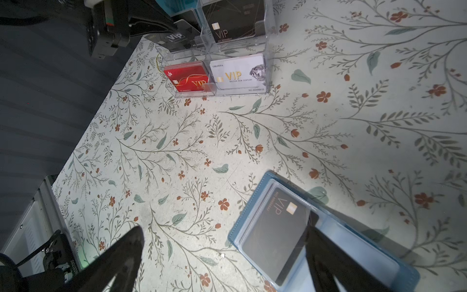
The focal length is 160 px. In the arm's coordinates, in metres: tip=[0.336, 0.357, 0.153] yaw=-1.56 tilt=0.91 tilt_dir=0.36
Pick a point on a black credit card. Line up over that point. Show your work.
Black credit card: at (275, 235)
Going straight down, the gripper lands at: (264, 221)
Offset right in the image ≈ 0.012 m
Offset up in the image ≈ -0.013 m
Image right, in the arm's axes = (cos(yaw), sin(yaw)) = (cos(-1.56), sin(-1.56)) = (0.011, -1.000)
Image up, in the arm's axes = (-sin(yaw), cos(yaw)) = (1.000, 0.011)
Move = offset right · image right + offset up · image up = 0.012 · (0.011, -1.000) + (-0.013) · (1.000, 0.011) = (-0.013, -0.012) m
New position = tip + move = (0.336, 0.357) + (-0.013, -0.012) = (0.323, 0.345) m
Distance to move = √((-0.013)² + (-0.012)²) = 0.018 m
Lined up to begin with (within 0.02 m)? 0.018 < 0.02, so yes
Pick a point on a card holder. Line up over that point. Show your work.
Card holder: at (253, 202)
Going straight down, the gripper lands at: (264, 221)
Offset right in the image ≈ -0.014 m
Offset up in the image ≈ 0.022 m
Image right, in the arm's axes = (cos(yaw), sin(yaw)) = (cos(-1.56), sin(-1.56)) = (0.011, -1.000)
Image up, in the arm's axes = (-sin(yaw), cos(yaw)) = (1.000, 0.011)
Move = offset right · image right + offset up · image up = -0.014 · (0.011, -1.000) + 0.022 · (1.000, 0.011) = (0.022, 0.014) m
New position = tip + move = (0.336, 0.357) + (0.022, 0.014) = (0.358, 0.371) m
Distance to move = √(0.022² + 0.014²) = 0.026 m
Lined up to begin with (within 0.02 m)? 0.026 ≥ 0.02, so no
